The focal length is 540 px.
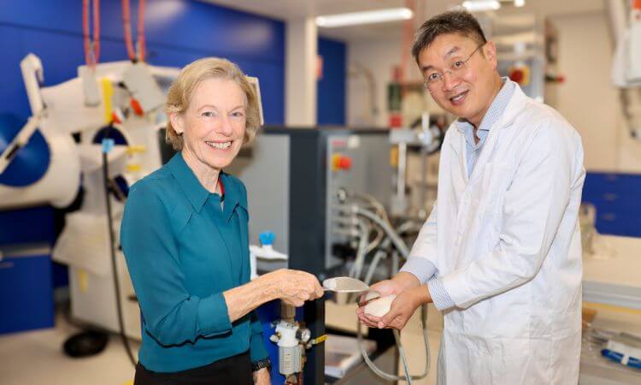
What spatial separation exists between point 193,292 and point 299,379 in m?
0.47

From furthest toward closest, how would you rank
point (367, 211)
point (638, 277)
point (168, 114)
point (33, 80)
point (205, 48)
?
point (205, 48)
point (33, 80)
point (367, 211)
point (638, 277)
point (168, 114)

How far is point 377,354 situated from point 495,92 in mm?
1064

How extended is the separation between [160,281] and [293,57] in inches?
227

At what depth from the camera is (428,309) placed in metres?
1.55

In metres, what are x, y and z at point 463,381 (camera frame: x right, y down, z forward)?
(0.36, 0.47, 1.34)

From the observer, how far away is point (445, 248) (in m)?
1.41

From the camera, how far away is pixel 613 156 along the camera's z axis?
6305 mm

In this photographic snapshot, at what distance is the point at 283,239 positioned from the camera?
1923 millimetres

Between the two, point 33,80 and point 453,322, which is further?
point 33,80

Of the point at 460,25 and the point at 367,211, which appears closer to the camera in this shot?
the point at 460,25

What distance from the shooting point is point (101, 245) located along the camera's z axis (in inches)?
128

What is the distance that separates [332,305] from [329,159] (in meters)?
0.56

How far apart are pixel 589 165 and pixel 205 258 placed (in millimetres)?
6477

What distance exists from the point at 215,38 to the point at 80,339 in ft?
11.5

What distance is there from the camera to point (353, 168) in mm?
2312

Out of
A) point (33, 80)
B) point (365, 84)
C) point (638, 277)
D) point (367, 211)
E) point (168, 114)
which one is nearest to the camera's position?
point (168, 114)

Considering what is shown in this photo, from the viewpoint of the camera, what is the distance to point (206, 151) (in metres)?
1.14

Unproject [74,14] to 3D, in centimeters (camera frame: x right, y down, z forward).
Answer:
(-189, -136, 414)

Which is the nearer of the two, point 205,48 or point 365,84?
point 205,48

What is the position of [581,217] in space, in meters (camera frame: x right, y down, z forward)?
(1.03, 0.10, 2.13)

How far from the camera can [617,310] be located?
1908mm

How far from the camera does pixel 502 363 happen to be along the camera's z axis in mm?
1250
